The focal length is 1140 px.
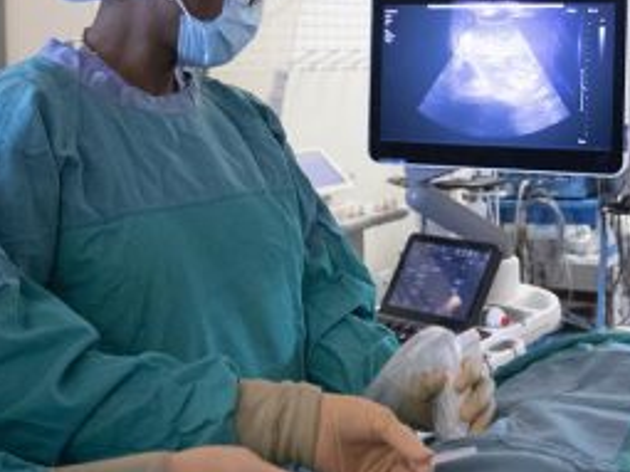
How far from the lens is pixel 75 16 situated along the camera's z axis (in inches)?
142

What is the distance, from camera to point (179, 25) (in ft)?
5.30

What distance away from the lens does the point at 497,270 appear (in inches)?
97.7

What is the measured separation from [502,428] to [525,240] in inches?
79.6

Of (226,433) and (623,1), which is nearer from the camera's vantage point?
(226,433)

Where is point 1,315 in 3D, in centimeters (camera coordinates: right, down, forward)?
(-31, 8, 123)

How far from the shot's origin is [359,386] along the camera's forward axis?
1734mm

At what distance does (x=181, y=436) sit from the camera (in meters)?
1.25

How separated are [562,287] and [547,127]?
6.19 ft

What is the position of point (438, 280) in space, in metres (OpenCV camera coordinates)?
(0.27, 0.10, 2.50)

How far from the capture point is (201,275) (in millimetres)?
1539

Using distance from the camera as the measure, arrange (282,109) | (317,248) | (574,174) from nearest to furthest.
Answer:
(317,248), (574,174), (282,109)

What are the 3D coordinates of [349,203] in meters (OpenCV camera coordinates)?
(0.13, -0.11, 4.07)

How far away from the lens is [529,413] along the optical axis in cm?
152

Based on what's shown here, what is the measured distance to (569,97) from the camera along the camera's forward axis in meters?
2.11

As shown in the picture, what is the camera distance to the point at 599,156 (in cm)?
208

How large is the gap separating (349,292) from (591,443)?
1.65 ft

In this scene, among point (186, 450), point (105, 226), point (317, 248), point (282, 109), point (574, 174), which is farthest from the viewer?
point (282, 109)

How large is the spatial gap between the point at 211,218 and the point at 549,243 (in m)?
2.57

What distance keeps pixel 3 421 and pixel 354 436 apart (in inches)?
14.0

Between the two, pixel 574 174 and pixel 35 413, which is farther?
pixel 574 174

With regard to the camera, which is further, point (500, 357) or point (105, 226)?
point (500, 357)

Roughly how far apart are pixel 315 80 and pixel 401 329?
6.86 ft
